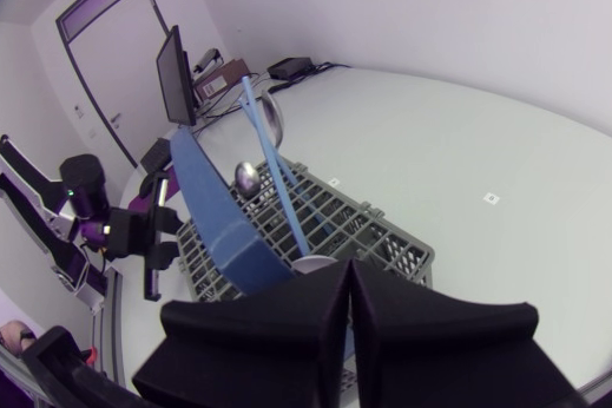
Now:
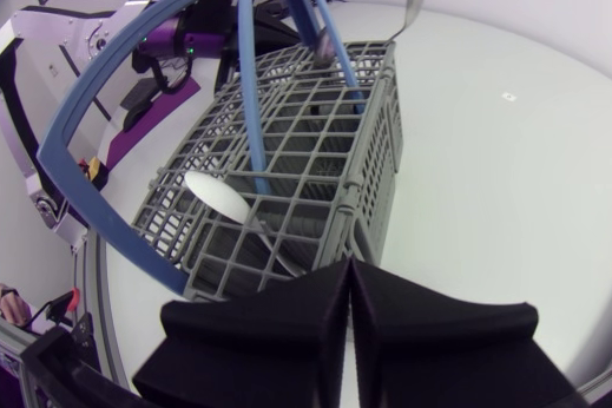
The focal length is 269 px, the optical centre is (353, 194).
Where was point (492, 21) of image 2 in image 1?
[490, 86]
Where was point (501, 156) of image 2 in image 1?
[465, 281]
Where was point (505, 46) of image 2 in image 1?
[500, 121]
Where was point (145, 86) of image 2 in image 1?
[162, 150]
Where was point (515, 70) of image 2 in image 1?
[507, 155]
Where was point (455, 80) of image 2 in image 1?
[436, 180]
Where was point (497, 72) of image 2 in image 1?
[484, 162]
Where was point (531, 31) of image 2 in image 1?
[531, 94]
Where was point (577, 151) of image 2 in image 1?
[559, 263]
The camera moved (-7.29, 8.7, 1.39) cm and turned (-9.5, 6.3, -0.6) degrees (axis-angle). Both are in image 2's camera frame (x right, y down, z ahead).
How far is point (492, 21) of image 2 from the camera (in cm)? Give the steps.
Same point in image 1: (490, 86)
Lens distortion: too large to triangulate
Estimated depth ≈ 45.8 cm
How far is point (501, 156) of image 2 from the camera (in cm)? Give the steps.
Same point in image 1: (465, 281)
Lens distortion: too large to triangulate
Estimated depth ≈ 25.2 cm
